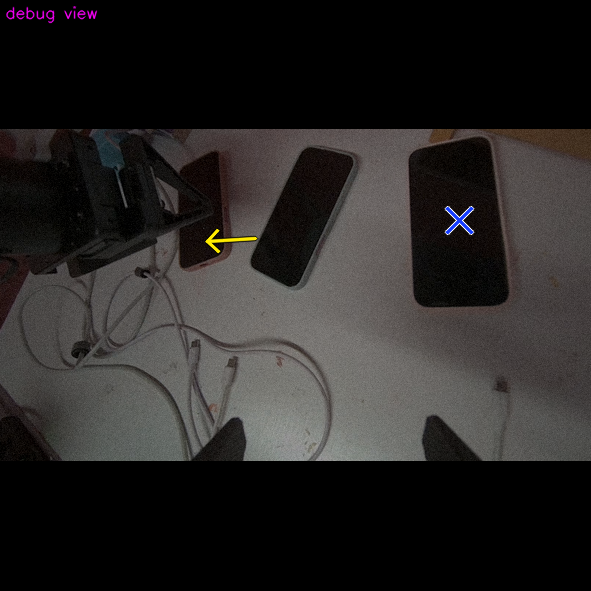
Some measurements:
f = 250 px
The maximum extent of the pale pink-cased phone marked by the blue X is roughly 15.2 cm.
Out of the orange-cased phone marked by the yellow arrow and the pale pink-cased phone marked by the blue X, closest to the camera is the pale pink-cased phone.
